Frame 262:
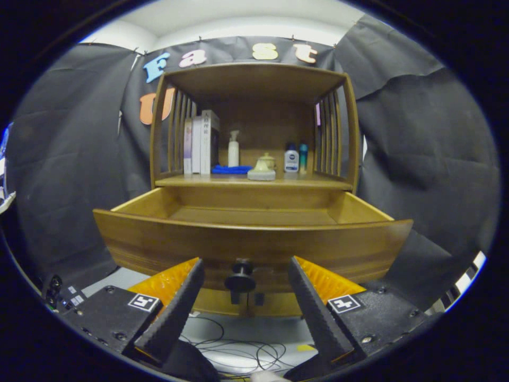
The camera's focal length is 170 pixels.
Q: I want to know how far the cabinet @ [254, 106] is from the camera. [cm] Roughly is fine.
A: 68cm
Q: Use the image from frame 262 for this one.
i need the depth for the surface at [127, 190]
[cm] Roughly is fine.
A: 97cm
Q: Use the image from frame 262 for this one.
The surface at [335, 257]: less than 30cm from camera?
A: Yes
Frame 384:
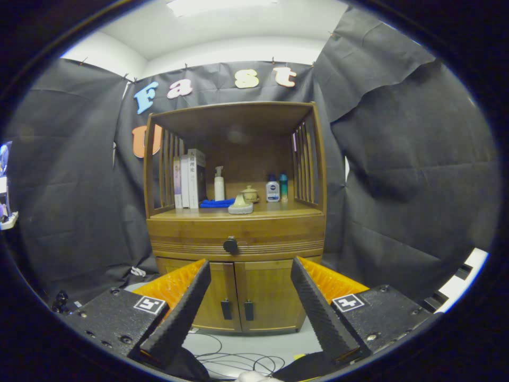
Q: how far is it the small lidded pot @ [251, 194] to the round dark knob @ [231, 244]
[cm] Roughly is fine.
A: 34cm
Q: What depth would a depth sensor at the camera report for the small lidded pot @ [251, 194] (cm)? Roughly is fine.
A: 73cm
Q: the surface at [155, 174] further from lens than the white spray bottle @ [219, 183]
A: Yes
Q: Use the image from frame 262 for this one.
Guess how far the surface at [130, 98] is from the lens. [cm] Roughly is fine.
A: 82cm
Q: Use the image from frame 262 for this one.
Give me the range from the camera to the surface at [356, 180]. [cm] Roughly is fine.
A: 39cm
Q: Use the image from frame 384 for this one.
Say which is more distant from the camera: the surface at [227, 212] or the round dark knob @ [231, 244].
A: The surface at [227, 212]
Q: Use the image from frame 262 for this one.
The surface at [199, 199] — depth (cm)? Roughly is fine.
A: 52cm
